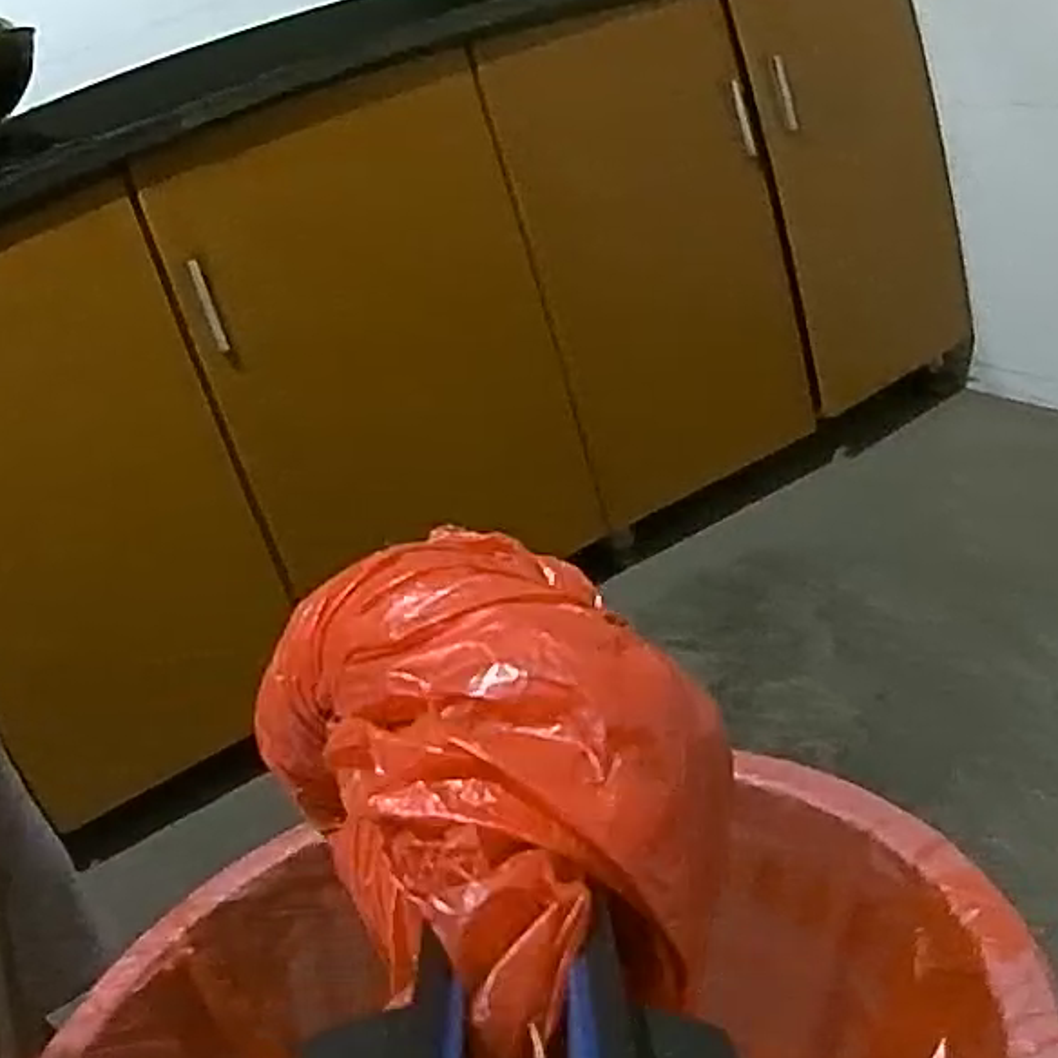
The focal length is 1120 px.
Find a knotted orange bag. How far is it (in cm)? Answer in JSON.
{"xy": [502, 750], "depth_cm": 11.3}
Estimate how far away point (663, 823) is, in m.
0.114
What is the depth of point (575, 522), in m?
1.426
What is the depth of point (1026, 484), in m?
1.405
